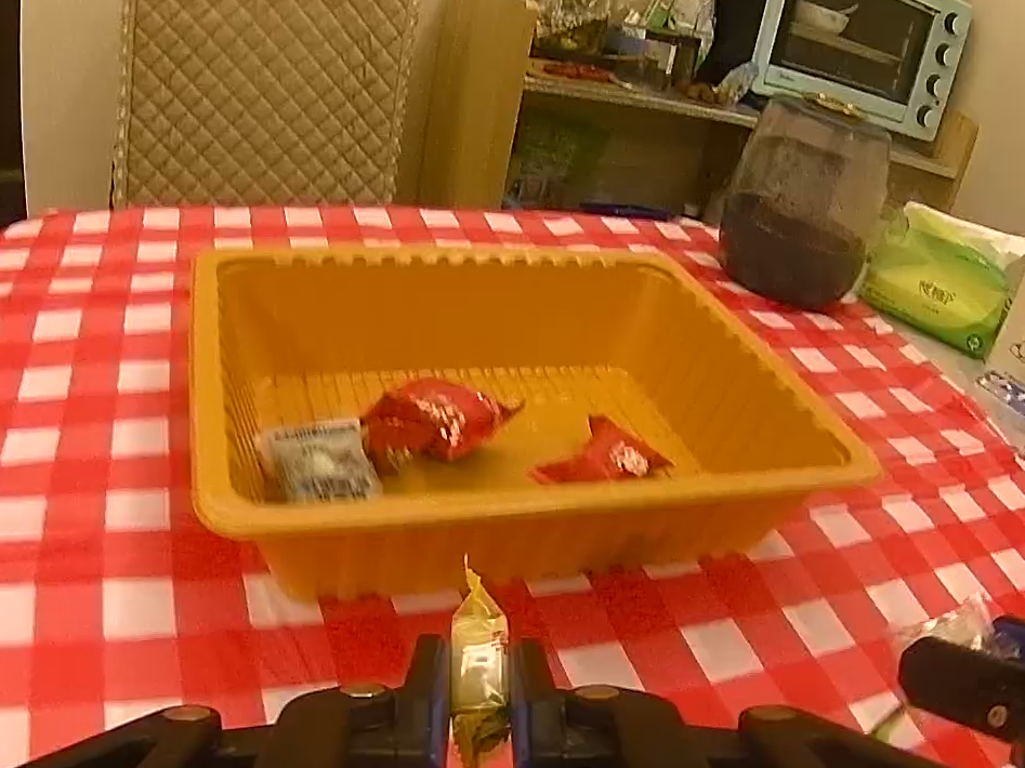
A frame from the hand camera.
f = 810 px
which is tinier in reality, the red wrapped snack or the orange tray located at <818, 466>?
Answer: red wrapped snack
In the picture, would the orange tray located at <818, 466> be moved right or left to get to the red wrapped snack?
Answer: left
Determine if the orange tray located at <818, 466> sits right or left of the small white packet in the picture.
Answer: right
